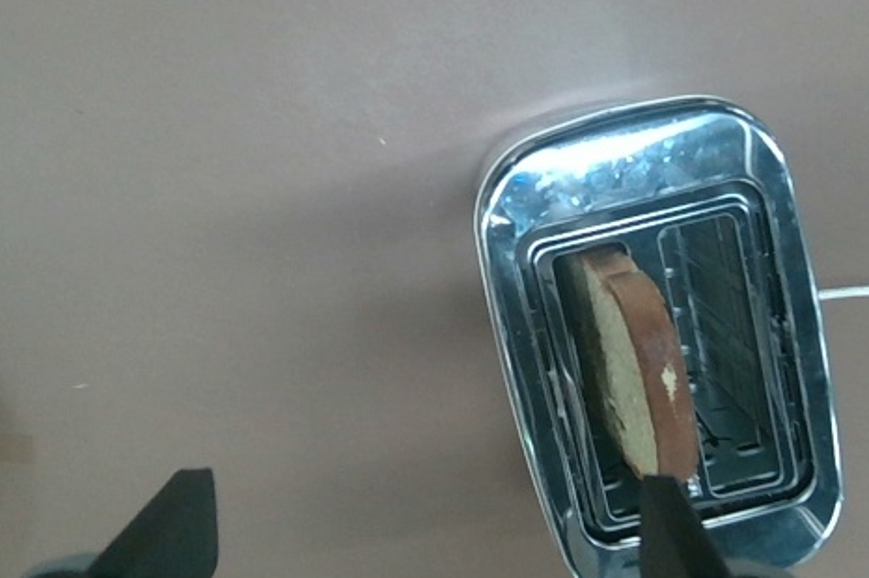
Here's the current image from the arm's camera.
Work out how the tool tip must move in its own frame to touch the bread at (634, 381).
Go 0.076 m right, 0.022 m down and 0.140 m forward.

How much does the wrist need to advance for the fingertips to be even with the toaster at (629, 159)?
About 0.176 m, forward only.

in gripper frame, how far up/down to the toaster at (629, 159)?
You'd move 0.071 m up.

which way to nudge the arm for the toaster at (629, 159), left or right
Pretty sure it's right.

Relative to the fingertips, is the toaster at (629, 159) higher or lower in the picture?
In the picture, the toaster at (629, 159) appears higher than the fingertips.

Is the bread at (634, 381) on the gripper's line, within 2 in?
no

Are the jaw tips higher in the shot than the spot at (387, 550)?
Yes.

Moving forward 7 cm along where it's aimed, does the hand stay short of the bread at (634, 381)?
yes

